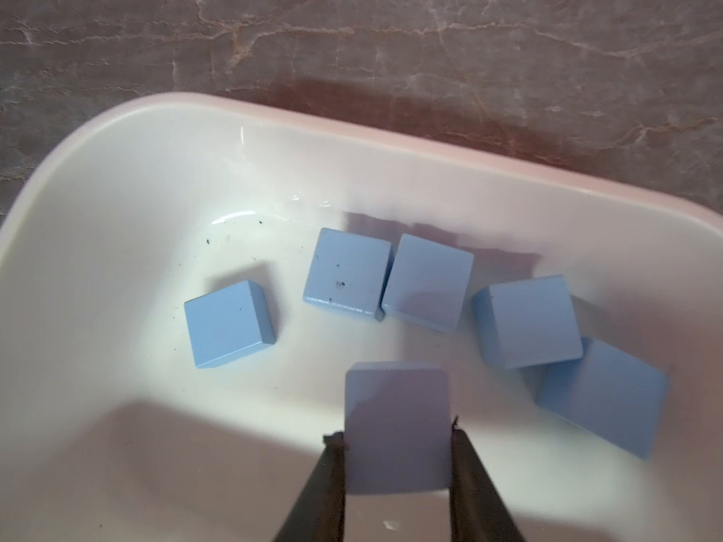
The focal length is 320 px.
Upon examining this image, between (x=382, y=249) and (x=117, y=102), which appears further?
(x=117, y=102)

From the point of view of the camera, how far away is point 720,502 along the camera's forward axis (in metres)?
0.089

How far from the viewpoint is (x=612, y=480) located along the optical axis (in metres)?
0.123

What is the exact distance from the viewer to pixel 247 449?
14.8cm

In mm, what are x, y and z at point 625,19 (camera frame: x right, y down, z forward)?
(153, -135, 172)

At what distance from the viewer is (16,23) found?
22.7 cm

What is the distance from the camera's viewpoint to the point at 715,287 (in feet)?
0.293

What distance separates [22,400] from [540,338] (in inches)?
7.20

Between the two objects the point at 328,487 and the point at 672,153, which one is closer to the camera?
the point at 328,487

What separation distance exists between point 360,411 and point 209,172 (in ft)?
0.361

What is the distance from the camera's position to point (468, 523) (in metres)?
0.070

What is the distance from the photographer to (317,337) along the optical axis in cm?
15.5

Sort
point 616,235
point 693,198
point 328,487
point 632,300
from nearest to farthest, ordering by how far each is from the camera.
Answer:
point 328,487 < point 616,235 < point 632,300 < point 693,198

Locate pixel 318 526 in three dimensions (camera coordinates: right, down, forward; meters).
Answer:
(-0.008, 0.047, 0.065)

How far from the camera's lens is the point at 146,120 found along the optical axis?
11.9cm

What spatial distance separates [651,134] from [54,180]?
0.261 m

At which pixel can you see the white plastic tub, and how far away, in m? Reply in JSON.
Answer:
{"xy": [384, 139], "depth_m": 0.102}

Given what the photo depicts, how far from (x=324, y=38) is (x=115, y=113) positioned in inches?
5.00
